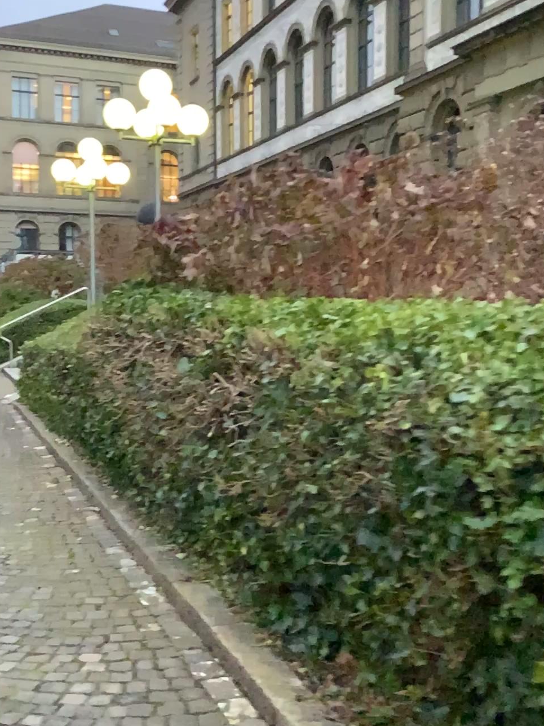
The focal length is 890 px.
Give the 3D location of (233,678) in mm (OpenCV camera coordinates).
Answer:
(-146, 1202, 3456)

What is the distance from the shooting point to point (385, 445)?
116 inches

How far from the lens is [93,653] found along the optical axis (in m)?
3.79

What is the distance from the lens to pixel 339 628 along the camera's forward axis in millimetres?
3387

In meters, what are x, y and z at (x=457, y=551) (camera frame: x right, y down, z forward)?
(0.53, 0.54, 2.55)

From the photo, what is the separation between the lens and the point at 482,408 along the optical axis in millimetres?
2548

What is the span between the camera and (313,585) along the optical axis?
11.5 feet

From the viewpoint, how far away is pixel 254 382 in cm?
408

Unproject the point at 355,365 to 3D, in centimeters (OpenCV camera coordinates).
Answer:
(31, 1, 332)

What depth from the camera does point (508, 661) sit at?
2449mm

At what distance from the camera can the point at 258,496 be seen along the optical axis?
3.75m

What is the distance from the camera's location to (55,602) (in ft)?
14.5

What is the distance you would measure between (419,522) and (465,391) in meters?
0.42
